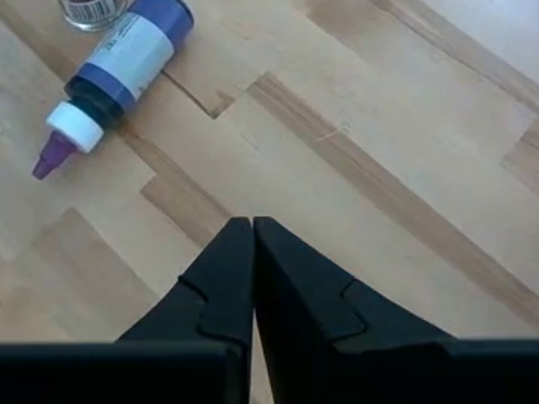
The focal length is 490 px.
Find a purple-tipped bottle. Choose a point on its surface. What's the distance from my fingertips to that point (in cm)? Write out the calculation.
Where the fingertips would meet: at (264, 246), depth ≈ 10.9 cm
Purple-tipped bottle: at (130, 57), depth ≈ 25.7 cm
Ahead = object depth - fingertip depth = 25.7 - 10.9 = 14.8 cm
Right of the fingertips ≈ -5.6 cm
Down from the fingertips ≈ -7.3 cm
Straight-line distance = √(ahead² + right² + down²) = √(14.8² + (-5.6)² + (-7.3)²) = 17.4 cm
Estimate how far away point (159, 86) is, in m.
0.29
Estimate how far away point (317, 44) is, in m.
0.29
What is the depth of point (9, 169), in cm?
27.2
